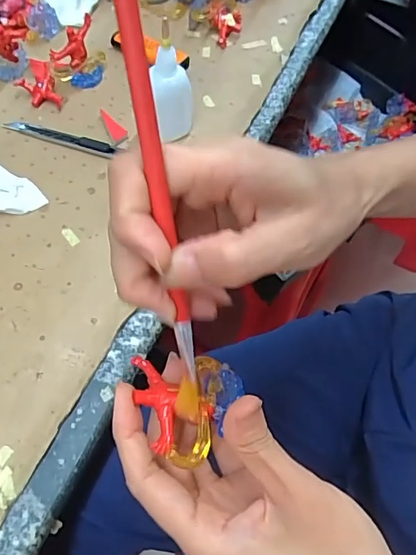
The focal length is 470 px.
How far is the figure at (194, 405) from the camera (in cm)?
22.3
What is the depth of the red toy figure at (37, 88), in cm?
42.7
